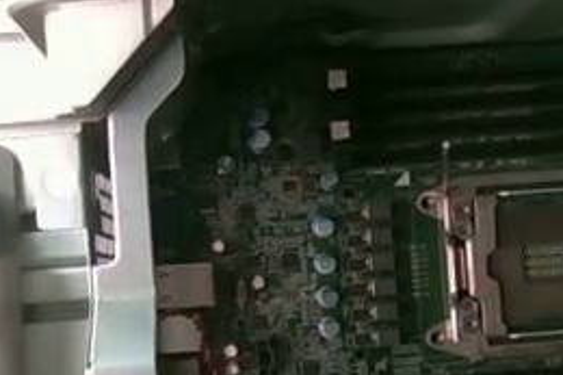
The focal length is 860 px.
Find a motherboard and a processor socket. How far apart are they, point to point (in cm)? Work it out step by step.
Motherboard: at (522, 317), depth ≈ 35.3 cm
Processor socket: at (546, 248), depth ≈ 35.3 cm
Difference in the image plane ≈ 3.0 cm
Depth difference = 35.3 − 35.3 = 0.0 cm
Distance = √(difference in the image plane² + depth difference²) = √(3.0² + 0.0²) = 3.0 cm
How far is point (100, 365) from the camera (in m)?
0.204
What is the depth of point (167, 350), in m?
0.327
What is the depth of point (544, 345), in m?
0.353
